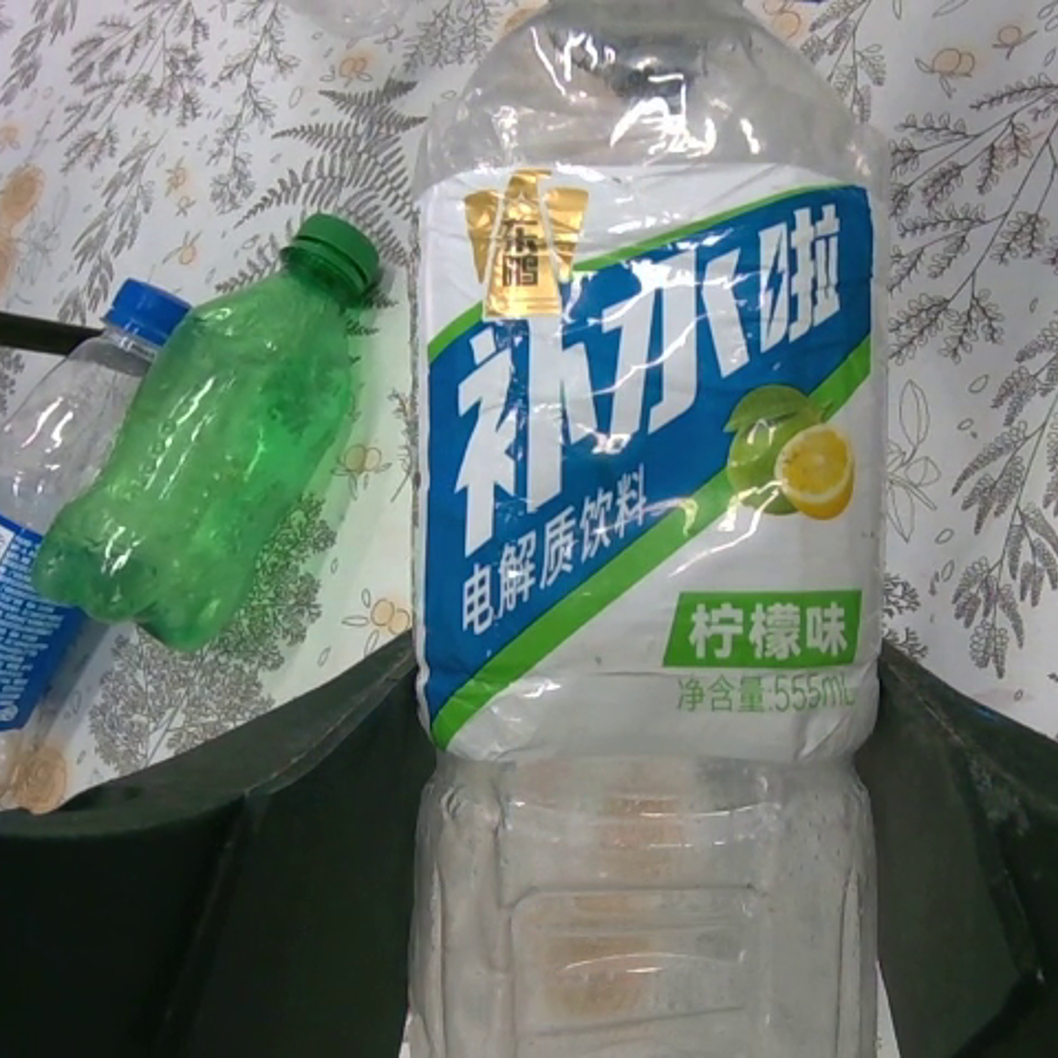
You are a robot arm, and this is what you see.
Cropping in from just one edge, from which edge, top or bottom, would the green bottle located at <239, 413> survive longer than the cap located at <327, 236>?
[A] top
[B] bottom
A
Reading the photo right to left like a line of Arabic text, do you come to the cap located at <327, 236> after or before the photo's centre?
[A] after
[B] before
A
